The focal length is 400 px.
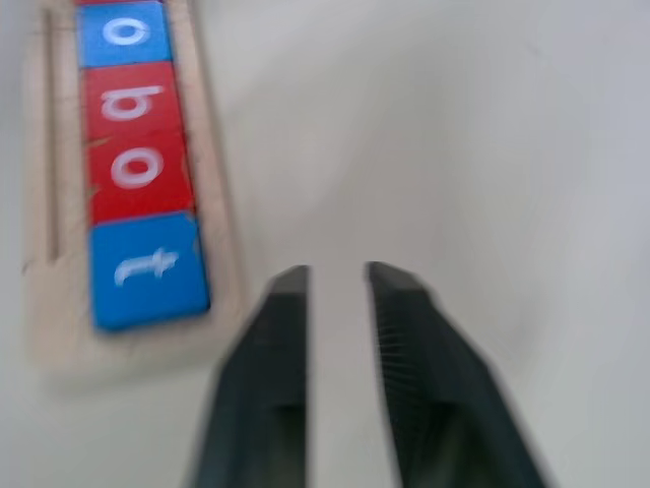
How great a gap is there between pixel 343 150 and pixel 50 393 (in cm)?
12.0

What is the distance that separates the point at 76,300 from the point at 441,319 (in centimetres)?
10.3

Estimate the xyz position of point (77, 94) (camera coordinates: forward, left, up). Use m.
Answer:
(0.135, 0.082, 0.051)

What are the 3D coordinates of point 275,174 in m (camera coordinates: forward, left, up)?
(0.141, 0.015, 0.024)

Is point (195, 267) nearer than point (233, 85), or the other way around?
point (195, 267)

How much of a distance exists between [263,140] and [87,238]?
0.217ft

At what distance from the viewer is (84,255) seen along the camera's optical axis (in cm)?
11.9

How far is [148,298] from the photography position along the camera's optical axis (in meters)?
0.11

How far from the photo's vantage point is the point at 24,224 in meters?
0.12

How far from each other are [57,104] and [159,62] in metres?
0.04

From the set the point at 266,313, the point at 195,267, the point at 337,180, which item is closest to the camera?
the point at 266,313

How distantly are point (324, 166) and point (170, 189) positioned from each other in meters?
0.05

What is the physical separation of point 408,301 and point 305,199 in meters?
0.07

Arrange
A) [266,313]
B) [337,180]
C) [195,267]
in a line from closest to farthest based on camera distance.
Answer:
[266,313], [195,267], [337,180]

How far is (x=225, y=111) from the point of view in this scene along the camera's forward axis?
14.7cm

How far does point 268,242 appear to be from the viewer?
0.13m

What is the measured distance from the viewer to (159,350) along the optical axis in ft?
0.37

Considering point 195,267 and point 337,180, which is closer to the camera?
point 195,267

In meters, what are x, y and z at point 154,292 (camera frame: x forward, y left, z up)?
(0.109, 0.045, -0.013)

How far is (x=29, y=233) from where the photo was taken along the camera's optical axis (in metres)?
0.12

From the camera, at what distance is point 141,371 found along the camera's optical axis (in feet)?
0.37

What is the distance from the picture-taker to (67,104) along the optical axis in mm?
134
